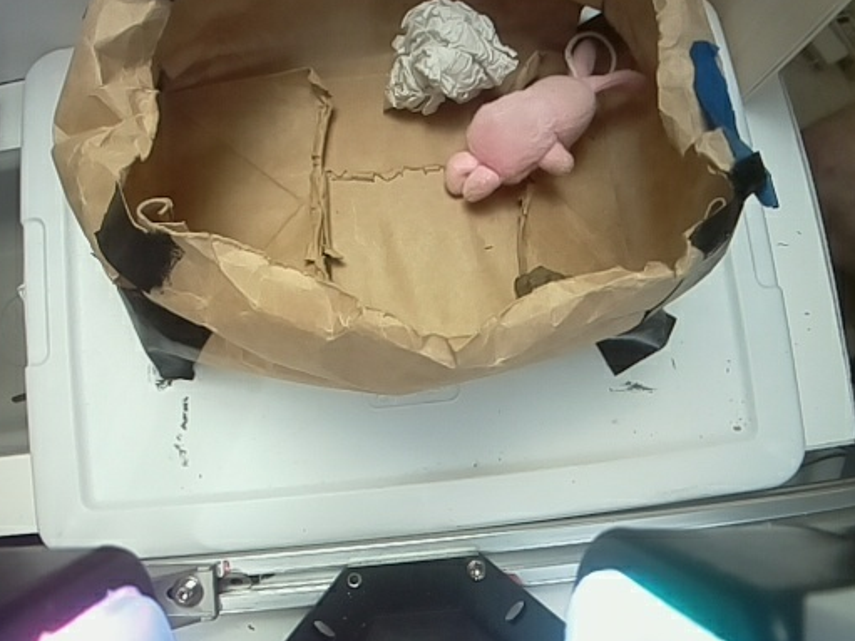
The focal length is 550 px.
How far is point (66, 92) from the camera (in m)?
0.206
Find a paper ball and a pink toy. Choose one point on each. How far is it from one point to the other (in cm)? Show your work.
Paper ball: pixel (447, 52), depth ~ 25.8 cm
Pink toy: pixel (529, 131), depth ~ 25.4 cm
Offset in the image plane ~ 5.5 cm
Depth offset = 25.8 - 25.4 = 0.4 cm
Total distance = sqrt(offset in the image plane**2 + depth offset**2) = sqrt(5.5**2 + 0.4**2) = 5.5 cm
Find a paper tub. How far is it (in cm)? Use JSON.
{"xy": [342, 337], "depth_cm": 16.7}
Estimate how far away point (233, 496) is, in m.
0.289
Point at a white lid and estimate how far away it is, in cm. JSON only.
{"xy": [394, 452], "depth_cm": 28.7}
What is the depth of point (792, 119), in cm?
29.9
